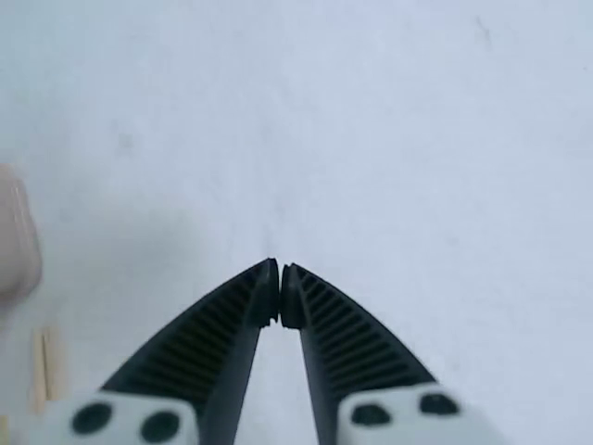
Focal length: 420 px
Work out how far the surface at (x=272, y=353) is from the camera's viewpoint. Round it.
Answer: 0.22 metres
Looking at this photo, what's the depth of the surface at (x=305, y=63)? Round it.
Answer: 0.24 metres
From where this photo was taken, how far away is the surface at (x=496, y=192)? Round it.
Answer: 0.23 metres
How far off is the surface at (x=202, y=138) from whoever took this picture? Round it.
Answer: 0.23 metres
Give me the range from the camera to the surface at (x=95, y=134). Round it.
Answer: 0.24 metres
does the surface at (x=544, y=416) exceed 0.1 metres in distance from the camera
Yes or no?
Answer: yes
